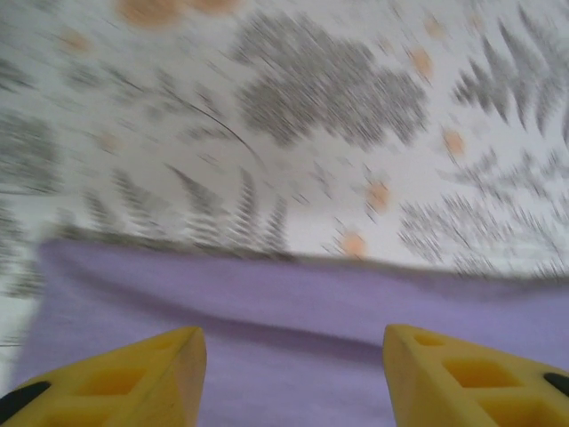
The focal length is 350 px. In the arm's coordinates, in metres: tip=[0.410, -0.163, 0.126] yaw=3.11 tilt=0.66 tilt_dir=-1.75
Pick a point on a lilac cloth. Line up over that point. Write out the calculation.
Lilac cloth: at (295, 329)
Where the gripper would land: (273, 310)
Offset right in the image ≈ 0.012 m
Offset up in the image ≈ -0.011 m
Image right, in the arm's axes = (cos(yaw), sin(yaw)) = (cos(3.11), sin(3.11)) = (-1.000, 0.032)
Image up, in the arm's axes = (-sin(yaw), cos(yaw)) = (-0.032, -1.000)
Move = offset right × image right + offset up × image up = 0.012 × (-1.000, 0.032) + (-0.011) × (-0.032, -1.000) = (-0.012, 0.011) m
Target = tip + move = (0.410, -0.163) + (-0.012, 0.011) = (0.398, -0.152) m
Length of the move = √((-0.012)² + 0.011²) = 0.016 m
Lined up before moving (within 0.02 m)? 0.016 < 0.02, so yes
